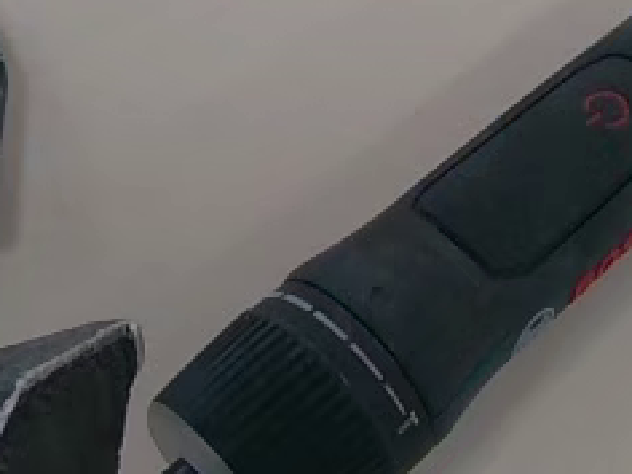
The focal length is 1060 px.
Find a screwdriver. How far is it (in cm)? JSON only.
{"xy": [336, 384], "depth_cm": 15.8}
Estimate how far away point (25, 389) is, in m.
0.074
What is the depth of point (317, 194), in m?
0.221
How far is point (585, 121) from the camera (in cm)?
19.6
